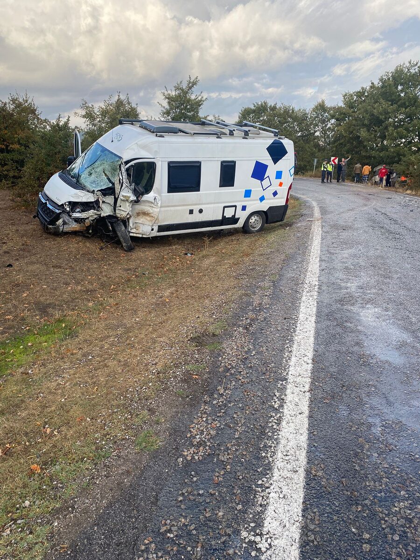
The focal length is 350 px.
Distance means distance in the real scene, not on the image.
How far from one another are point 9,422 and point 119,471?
128 centimetres

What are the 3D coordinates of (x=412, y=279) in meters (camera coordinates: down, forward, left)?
(0.00, 5.93, -3.41)

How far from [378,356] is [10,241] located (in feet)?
26.9

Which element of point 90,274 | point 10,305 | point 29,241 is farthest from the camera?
point 29,241

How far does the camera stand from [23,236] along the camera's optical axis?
8781 mm

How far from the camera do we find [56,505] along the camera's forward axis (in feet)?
7.87

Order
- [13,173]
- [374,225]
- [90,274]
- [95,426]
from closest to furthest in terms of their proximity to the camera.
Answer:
[95,426] < [90,274] < [374,225] < [13,173]

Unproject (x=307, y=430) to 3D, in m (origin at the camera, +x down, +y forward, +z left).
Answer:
(1.25, 2.92, -0.81)

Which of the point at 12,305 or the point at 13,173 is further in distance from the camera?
the point at 13,173

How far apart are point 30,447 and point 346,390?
2850 millimetres

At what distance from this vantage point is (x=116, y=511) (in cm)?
233

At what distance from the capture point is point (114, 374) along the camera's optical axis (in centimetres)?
381

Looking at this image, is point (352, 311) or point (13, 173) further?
point (13, 173)

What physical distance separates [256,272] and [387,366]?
134 inches

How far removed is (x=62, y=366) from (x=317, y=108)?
54.3 metres

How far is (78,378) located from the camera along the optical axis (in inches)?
150

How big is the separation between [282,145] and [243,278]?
5623mm

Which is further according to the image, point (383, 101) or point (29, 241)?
point (383, 101)

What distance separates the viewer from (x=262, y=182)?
10.3 meters

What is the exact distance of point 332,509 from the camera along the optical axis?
2289mm

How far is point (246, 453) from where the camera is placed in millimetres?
2732

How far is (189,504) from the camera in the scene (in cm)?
235

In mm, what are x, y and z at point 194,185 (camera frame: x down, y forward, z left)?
(-2423, 9086, 391)
